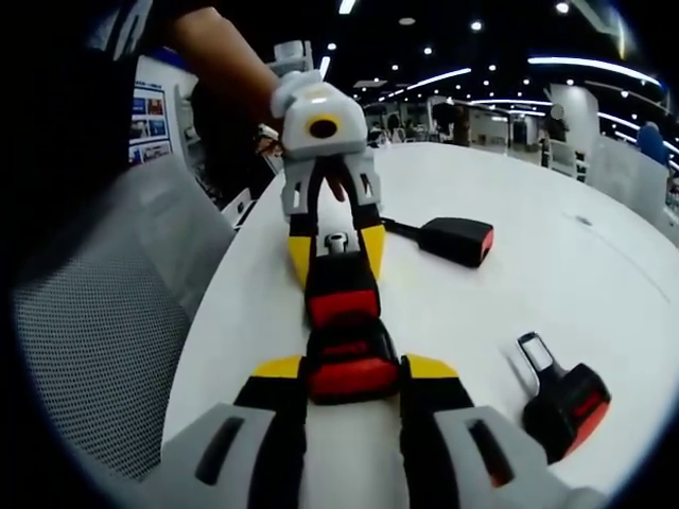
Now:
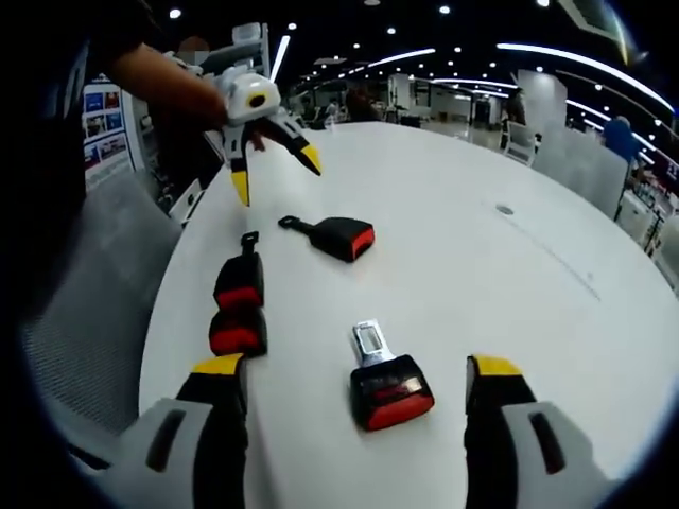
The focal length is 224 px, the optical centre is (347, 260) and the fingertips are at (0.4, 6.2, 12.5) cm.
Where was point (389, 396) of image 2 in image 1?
[586, 411]
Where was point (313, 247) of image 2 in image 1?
[423, 250]
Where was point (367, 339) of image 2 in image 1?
[537, 353]
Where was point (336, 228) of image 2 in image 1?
[453, 229]
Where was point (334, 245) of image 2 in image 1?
[454, 247]
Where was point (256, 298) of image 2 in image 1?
[374, 305]
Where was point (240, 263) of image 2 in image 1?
[338, 263]
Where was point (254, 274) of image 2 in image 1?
[363, 277]
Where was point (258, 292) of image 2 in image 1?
[375, 298]
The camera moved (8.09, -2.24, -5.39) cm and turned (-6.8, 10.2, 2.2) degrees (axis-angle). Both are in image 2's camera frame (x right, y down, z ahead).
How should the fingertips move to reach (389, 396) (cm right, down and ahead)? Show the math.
Same point in image 1: (586, 411)
Lens distortion: too large to triangulate
Depth: about 11.7 cm
Right of the camera: about 2.6 cm
Down from the camera: about 8.3 cm
From the fingertips = (right, down, depth) - fingertips = (2.6, 8.3, 11.7) - (0.4, 6.2, 12.5) = (2.2, 2.1, -0.8) cm
Between the fingers? no
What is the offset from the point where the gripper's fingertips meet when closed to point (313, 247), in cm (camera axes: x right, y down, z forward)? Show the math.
Same point in image 1: (423, 250)
Lens distortion: small
Corrected for the turn = (423, 250) rotated by (6.8, -10.2, -2.2) degrees = (380, 222)
Parallax in x = 380 - 313 = 67 px
Pixels from centre = 380 - 347 = 33 px
Depth = (focal length * move right - pixels from centre * move ahead) / parallax = (224 * 8.09 - 33 * (-5.39)) / 67 = (1812.16 - (-177.87)) / 67 = 1990.03 / 67 = 29.7 cm
Right of the camera = (x - centre x) * depth / focal length = (313 - 347) * 29.7 / 224 = -4.5 cm
Down from the camera = (y - centre y) * depth / focal length = (247 - 260) * 29.7 / 224 = -1.7 cm
From the fingertips = (right, down, depth) - fingertips = (-4.5, -1.7, 29.7) - (0.4, 6.2, 12.5) = (-4.9, -7.9, 17.2) cm
Between the fingers? no
